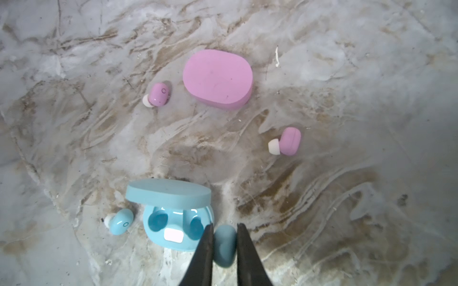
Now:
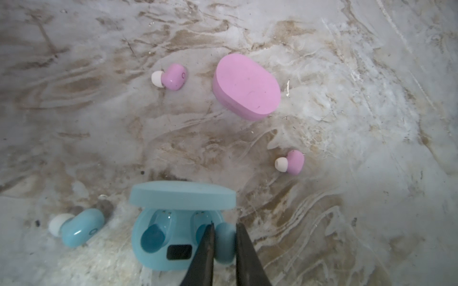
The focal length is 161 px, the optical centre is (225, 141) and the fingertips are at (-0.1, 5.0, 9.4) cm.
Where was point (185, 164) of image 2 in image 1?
[182, 166]
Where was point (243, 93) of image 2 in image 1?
[209, 89]
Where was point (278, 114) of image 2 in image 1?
[268, 92]
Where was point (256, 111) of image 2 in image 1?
[226, 102]
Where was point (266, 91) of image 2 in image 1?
[232, 77]
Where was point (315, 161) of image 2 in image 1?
[326, 132]
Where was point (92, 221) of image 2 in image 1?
[123, 217]
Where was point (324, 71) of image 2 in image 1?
[329, 11]
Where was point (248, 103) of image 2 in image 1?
[215, 97]
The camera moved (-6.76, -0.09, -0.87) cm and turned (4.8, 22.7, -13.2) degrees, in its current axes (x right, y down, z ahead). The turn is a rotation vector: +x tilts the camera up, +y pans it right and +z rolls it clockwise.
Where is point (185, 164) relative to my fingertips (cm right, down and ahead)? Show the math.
In image 1: (182, 166)
Lens distortion: small
Corrected for the turn = (182, 166) rotated by (-4.8, -22.7, 13.2) degrees = (92, 166)
Parallax in x = 92 - 185 = -93 px
Pixels from centre = 92 - 225 = -133 px
Depth = (focal length * move right - pixels from centre * move ahead) / parallax = (161 * (-6.76) - (-133) * (-0.87)) / (-93) = (-1088.36 - 115.71) / (-93) = -1204.07 / (-93) = 12.9 cm
Right of the camera = (x - centre x) * depth / focal length = (185 - 225) * 12.9 / 161 = -3.2 cm
Down from the camera = (y - centre y) * depth / focal length = (164 - 141) * 12.9 / 161 = 1.8 cm
From the fingertips = (right, down, depth) - fingertips = (-3.2, 1.8, 12.9) - (-0.1, 5.0, 9.4) = (-3.1, -3.2, 3.5) cm
Between the fingers? no
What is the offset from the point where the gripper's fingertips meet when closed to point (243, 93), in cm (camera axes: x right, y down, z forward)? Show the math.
In image 1: (209, 89)
Lens distortion: small
Corrected for the turn = (209, 89) rotated by (-4.8, -22.7, 13.2) degrees = (153, 88)
Parallax in x = 153 - 243 = -90 px
Pixels from centre = 153 - 225 = -72 px
Depth = (focal length * move right - pixels from centre * move ahead) / parallax = (161 * (-6.76) - (-72) * (-0.87)) / (-90) = (-1088.36 - 62.64) / (-90) = -1151 / (-90) = 12.8 cm
Right of the camera: about 1.5 cm
Down from the camera: about -3.5 cm
From the fingertips = (right, down, depth) - fingertips = (1.5, -3.5, 12.8) - (-0.1, 5.0, 9.4) = (1.6, -8.5, 3.4) cm
Between the fingers? no
